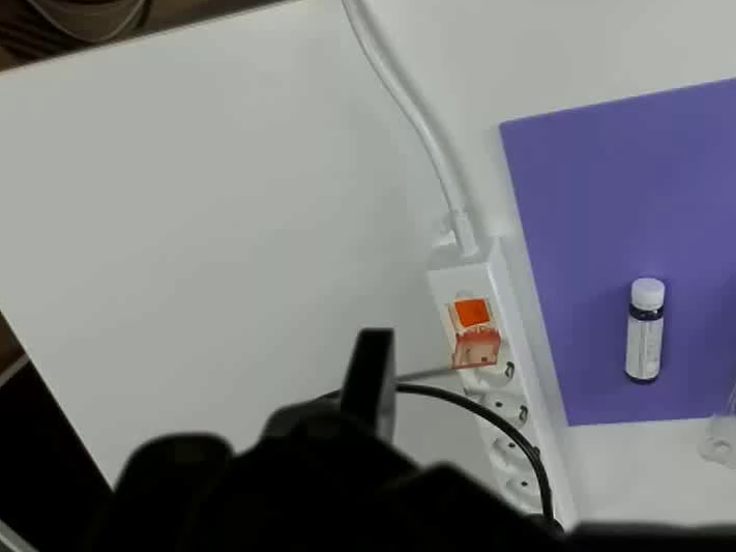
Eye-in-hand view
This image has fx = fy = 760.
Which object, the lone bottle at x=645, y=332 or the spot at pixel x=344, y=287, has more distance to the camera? The spot at pixel x=344, y=287.
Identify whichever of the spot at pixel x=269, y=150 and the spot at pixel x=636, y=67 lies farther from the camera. The spot at pixel x=269, y=150.
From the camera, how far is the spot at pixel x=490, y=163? 19.9 inches.
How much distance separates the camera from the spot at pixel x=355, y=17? 18.9 inches.
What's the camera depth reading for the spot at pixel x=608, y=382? 22.3 inches.
